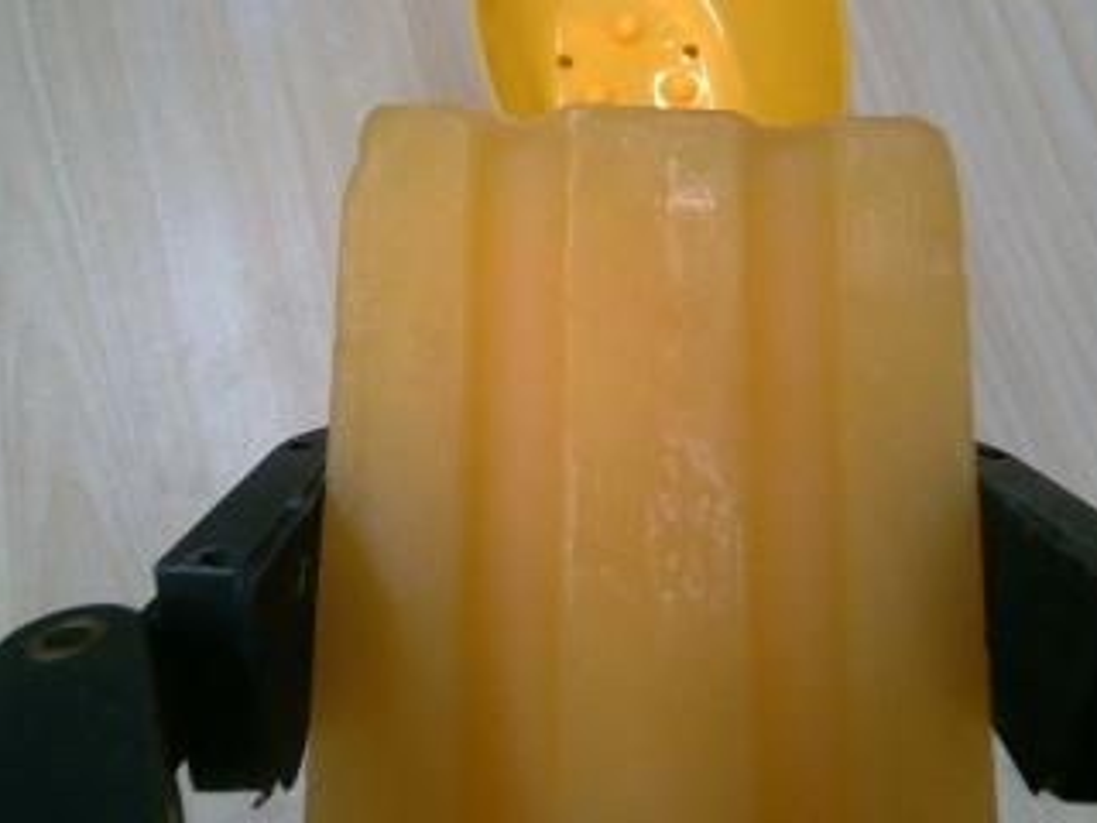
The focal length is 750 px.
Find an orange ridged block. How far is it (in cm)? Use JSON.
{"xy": [653, 608], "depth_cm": 7.2}
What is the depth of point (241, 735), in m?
0.067
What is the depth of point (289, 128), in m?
0.212
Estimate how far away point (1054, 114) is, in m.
0.214
